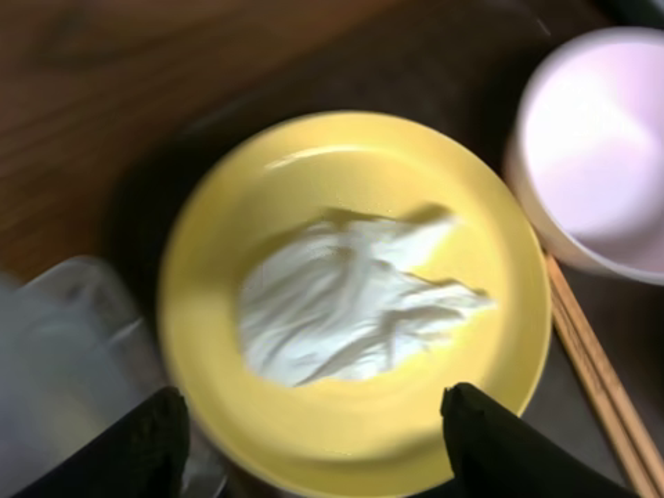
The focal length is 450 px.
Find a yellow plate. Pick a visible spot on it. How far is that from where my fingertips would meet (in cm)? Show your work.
Where the fingertips would meet: pixel (306, 408), depth ≈ 9.5 cm
Yellow plate: pixel (336, 437), depth ≈ 21.6 cm
Forward = object depth - fingertip depth = 21.6 - 9.5 = 12.1 cm
Right of the fingertips ≈ 1.3 cm
Down from the fingertips ≈ 5.7 cm
Straight-line distance = √(forward² + right² + down²) = √(12.1² + 1.3² + 5.7²) = 13.4 cm
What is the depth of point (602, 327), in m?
0.230
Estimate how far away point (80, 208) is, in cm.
24.1
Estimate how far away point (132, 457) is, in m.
0.068
